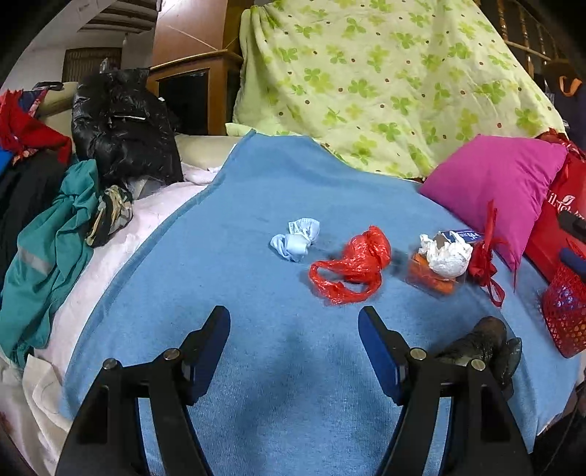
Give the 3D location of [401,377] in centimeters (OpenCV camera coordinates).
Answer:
(4.0, 4.6, 6.6)

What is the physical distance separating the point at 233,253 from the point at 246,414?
202 millimetres

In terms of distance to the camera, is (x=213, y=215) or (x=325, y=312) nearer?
(x=325, y=312)

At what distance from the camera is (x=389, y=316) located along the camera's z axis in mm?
225

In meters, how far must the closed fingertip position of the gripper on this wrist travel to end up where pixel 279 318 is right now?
0.094

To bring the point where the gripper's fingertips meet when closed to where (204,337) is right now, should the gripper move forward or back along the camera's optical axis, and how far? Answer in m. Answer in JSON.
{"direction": "back", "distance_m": 0.046}

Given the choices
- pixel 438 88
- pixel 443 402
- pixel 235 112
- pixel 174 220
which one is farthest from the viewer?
pixel 235 112

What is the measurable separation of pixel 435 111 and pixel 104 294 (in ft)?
3.765

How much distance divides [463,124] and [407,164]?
1.032 feet

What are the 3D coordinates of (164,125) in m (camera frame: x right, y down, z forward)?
(-0.426, -0.420, 0.572)

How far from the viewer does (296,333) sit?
204mm

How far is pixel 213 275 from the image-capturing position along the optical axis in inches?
10.19

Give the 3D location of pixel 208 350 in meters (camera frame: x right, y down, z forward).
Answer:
(-0.034, 0.040, 0.081)

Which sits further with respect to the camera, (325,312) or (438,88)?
(438,88)

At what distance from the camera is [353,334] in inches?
8.05

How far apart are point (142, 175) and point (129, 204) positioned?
0.368ft

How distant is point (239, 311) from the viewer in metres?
0.220

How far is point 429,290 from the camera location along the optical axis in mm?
250

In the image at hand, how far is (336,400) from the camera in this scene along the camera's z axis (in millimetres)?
152

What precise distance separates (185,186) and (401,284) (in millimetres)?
522

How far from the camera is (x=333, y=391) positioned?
0.521 ft

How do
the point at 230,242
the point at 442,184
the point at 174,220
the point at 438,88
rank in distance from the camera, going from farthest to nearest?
the point at 438,88 > the point at 442,184 > the point at 174,220 > the point at 230,242

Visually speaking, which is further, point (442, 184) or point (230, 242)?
point (442, 184)

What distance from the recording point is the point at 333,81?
75.4 centimetres

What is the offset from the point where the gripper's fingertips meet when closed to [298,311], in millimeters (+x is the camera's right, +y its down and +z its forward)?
(7, 27, 95)

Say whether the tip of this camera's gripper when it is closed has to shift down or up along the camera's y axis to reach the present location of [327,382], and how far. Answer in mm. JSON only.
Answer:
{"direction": "down", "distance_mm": 76}

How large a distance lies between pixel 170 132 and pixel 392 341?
79.1 centimetres
